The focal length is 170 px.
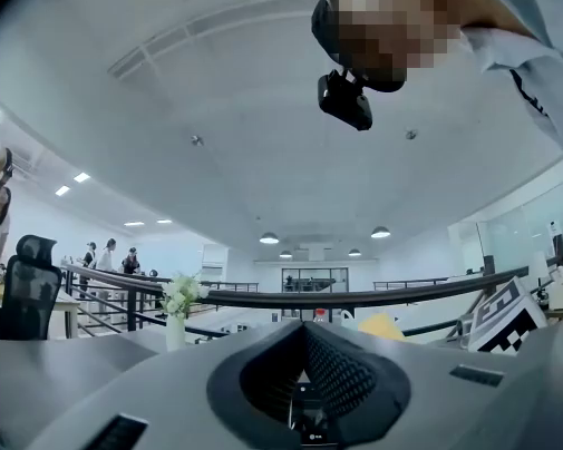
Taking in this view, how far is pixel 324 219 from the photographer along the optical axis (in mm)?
5239

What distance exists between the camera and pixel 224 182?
3956mm

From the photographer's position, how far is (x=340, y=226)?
5521 mm

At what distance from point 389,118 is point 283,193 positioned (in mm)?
2808

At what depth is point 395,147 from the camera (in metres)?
2.532

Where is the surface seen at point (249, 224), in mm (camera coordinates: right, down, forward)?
(-1112, -24, 5796)

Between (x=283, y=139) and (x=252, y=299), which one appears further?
(x=283, y=139)

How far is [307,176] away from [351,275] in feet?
15.598

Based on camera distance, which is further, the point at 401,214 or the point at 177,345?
the point at 401,214

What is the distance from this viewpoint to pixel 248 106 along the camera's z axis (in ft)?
7.577

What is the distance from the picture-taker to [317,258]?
6.306 metres

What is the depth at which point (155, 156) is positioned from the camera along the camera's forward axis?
2413mm

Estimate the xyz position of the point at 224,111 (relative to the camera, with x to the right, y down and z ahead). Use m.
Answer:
(-0.928, -1.783, 2.388)

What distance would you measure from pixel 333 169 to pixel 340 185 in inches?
21.15

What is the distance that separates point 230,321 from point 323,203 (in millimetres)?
4358

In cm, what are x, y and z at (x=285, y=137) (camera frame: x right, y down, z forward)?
(5.2, -154.5, 281.4)

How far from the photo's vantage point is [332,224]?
5440mm

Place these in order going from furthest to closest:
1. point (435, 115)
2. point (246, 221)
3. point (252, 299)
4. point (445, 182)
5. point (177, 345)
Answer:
point (246, 221)
point (445, 182)
point (435, 115)
point (252, 299)
point (177, 345)

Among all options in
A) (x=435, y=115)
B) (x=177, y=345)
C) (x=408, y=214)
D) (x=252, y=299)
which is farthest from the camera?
(x=408, y=214)

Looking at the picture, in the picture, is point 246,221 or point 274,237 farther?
point 246,221

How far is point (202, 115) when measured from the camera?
2406 mm

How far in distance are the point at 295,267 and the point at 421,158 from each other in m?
5.428

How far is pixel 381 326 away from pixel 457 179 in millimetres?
4638
